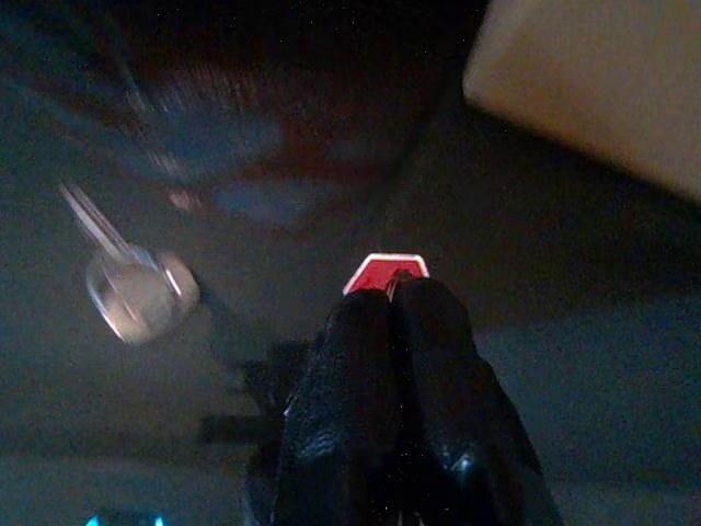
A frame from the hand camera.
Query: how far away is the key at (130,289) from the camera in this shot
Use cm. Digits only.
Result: 13.9
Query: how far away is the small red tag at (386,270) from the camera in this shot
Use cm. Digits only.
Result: 12.0
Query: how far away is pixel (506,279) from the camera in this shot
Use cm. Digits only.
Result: 15.8
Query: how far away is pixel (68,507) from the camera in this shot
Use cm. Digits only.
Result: 13.0
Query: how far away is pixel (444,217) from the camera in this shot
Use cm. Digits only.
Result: 16.0
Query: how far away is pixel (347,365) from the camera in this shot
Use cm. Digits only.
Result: 6.4
